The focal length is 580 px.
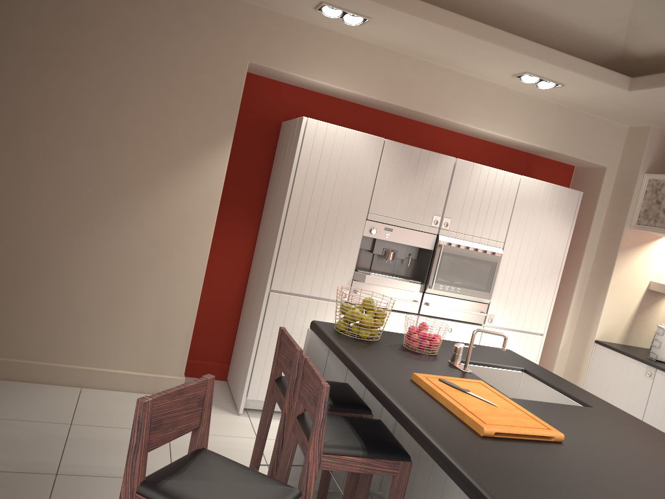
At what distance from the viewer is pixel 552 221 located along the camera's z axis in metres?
4.91

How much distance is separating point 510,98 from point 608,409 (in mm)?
2959

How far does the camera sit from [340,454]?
2345 mm

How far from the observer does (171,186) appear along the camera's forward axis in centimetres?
422

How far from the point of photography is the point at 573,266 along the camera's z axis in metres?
5.54

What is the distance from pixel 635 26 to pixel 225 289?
12.0ft

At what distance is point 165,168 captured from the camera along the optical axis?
4.19 m

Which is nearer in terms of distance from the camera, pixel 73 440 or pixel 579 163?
pixel 73 440

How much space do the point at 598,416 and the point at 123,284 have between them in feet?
10.5

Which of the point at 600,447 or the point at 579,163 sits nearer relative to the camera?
the point at 600,447

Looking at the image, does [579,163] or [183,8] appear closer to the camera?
[183,8]

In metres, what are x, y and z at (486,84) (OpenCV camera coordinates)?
(1.30, -1.36, 4.86)

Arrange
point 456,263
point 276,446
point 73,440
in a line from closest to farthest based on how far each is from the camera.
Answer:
point 276,446, point 73,440, point 456,263

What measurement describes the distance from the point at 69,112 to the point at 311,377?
2.70m

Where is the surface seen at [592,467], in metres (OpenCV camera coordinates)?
(0.91, 0.78, 2.02)

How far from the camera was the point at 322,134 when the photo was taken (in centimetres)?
419

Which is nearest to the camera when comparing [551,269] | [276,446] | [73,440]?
[276,446]

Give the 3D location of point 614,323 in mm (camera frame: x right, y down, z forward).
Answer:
(2609, 719, 5325)

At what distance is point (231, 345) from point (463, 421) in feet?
10.2

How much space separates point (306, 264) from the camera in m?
4.31

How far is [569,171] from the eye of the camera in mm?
5762

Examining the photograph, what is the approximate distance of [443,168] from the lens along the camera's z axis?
14.8ft

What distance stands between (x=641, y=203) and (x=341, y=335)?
3.50 metres
